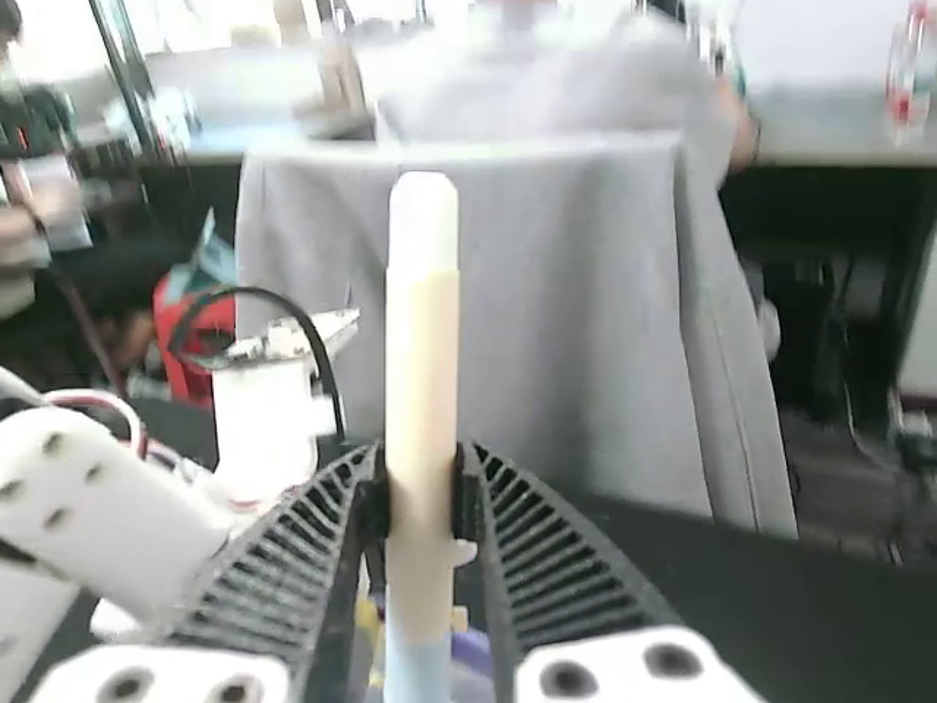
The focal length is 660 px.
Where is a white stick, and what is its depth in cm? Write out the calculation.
Pixel: (404, 674)
Edge pixels: (387, 437), (456, 438)
Size in the image = sqrt((456 - 387)^2 + (438 - 437)^2) = 69 px
Real size: about 1.3 cm
Depth = focal length * real size / size in the image = 660 * 1.3 / 69 = 12.4 cm
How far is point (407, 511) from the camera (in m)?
0.12
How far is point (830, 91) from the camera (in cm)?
154.9
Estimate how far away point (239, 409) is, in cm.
21.0
